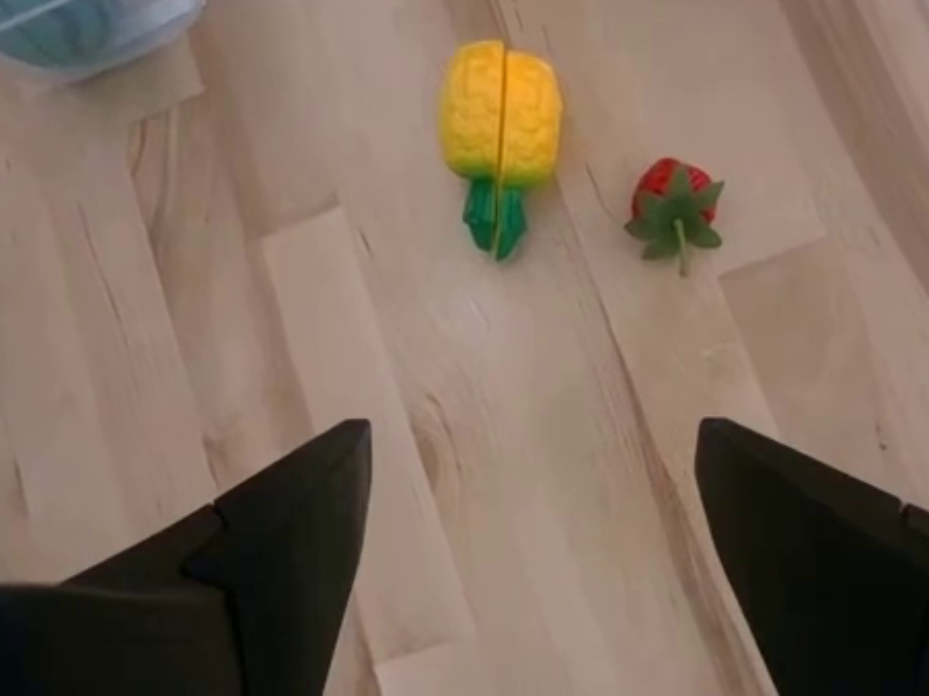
(1) how far left-right is the strawberry @ x=673, y=204 relative to the hand
[inches] A rough figure will do. Tell me briefly.
Solution: Best guess: 2 inches right.
(2) how far from the yellow pineapple @ x=502, y=122 are the gripper tips right now
[inches] A rough figure will do. Answer in a sentence.
Solution: I estimate 7 inches.
(3) Up or down, going by the wrist camera, to point the end effector at the strawberry @ x=673, y=204? Answer in a sentence.
Solution: Go up.
